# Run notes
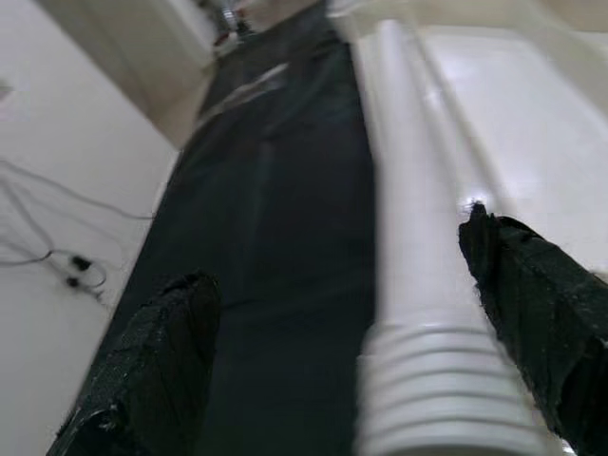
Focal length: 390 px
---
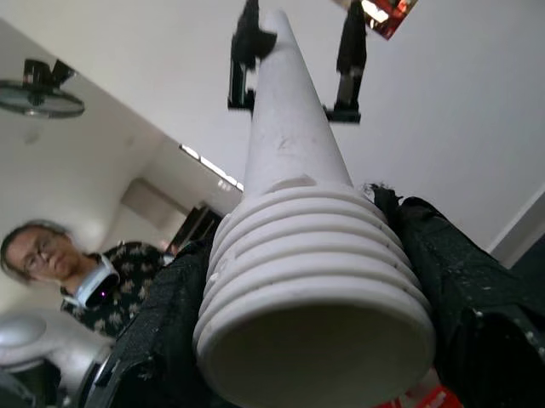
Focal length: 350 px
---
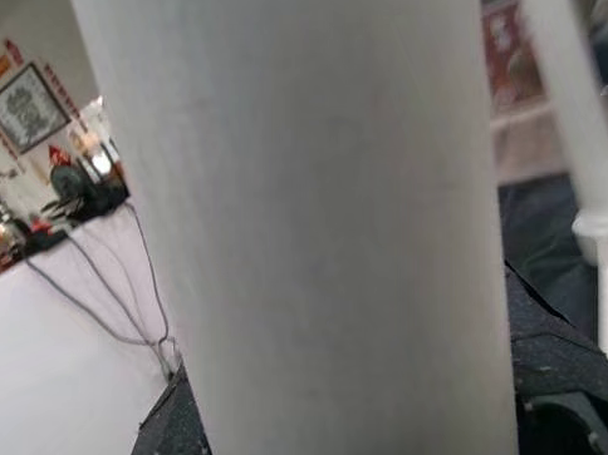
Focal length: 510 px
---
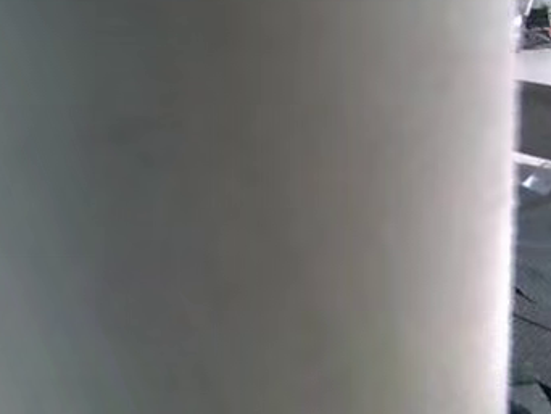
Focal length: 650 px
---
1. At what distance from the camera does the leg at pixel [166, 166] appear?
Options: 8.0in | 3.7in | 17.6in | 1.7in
1.7in
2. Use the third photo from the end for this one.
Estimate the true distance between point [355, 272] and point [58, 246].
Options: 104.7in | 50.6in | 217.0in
50.6in
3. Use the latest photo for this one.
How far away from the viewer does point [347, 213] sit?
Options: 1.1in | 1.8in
1.8in
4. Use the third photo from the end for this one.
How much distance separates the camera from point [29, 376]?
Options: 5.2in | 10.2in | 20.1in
10.2in
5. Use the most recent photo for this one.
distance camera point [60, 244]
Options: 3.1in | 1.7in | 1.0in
1.7in
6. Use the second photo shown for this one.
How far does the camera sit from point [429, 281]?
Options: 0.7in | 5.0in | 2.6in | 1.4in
2.6in
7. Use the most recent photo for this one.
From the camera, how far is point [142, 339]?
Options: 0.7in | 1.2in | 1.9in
1.9in
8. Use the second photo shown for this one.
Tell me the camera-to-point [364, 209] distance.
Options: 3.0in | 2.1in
3.0in
